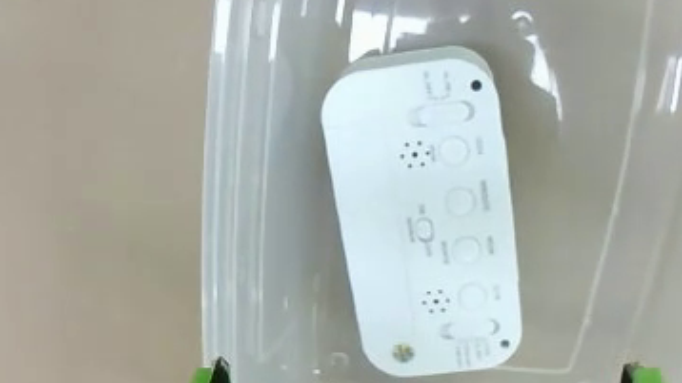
Prompt: Is the bare clock's width under 6 cm?
Response: no

Prompt: depth from camera for the bare clock
Report lengths in cm.
Response: Its depth is about 28.1 cm.

Prompt: How long would a straight line from the bare clock at [439, 216] to the tub at [256, 94] be? Report lengths in cm.
Response: About 9.3 cm, straight-line.

Prompt: how far away is the tub from the camera in this shot
Report lengths in cm.
Response: 23.2 cm, roughly.

